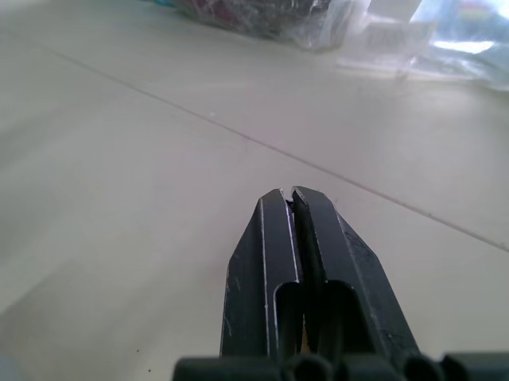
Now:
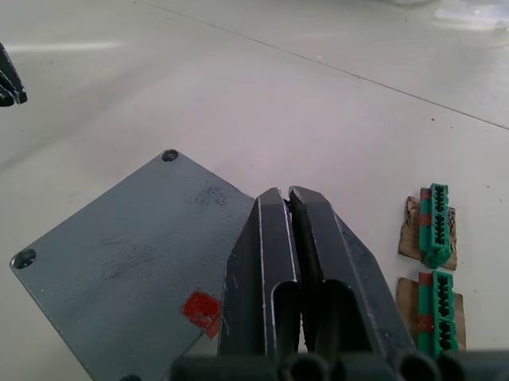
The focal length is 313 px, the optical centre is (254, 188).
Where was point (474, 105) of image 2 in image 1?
[364, 169]
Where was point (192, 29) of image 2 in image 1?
[81, 81]
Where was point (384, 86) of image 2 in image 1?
[273, 148]
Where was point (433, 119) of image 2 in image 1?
hidden
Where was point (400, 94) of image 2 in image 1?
[289, 158]
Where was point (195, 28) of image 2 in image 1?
[85, 79]
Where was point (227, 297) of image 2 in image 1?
on the gripper
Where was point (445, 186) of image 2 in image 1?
hidden
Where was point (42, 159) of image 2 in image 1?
out of view
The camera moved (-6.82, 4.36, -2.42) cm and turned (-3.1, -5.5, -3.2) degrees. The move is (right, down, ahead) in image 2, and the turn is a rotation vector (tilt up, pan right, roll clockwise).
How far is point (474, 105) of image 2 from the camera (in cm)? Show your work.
Same point in image 1: (364, 169)
Lens distortion: small
Corrected for the turn = (364, 169) rotated by (3.1, 5.5, 3.2) degrees = (401, 158)
Shift in x = 401 − 474 = -73 px
Pixels from centre = 401 − 254 = 147 px
Depth = (focal length × move right − pixels from centre × move ahead) ÷ shift = (313 × (-6.82) − 147 × (-2.42)) ÷ (-73) = (-2134.66 − (-355.74)) ÷ (-73) = -1778.92 ÷ (-73) = 24.4 cm
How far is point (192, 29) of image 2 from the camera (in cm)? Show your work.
Same point in image 1: (81, 81)
Lens distortion: small
Corrected for the turn = (81, 81) rotated by (3.1, 5.5, 3.2) degrees = (122, 59)
Shift in x = 122 − 192 = -70 px
Pixels from centre = 122 − 254 = -132 px
Depth = (focal length × move right − pixels from centre × move ahead) ÷ shift = (313 × (-6.82) − (-132) × (-2.42)) ÷ (-70) = (-2134.66 − 319.44) ÷ (-70) = -2454.1 ÷ (-70) = 35.1 cm
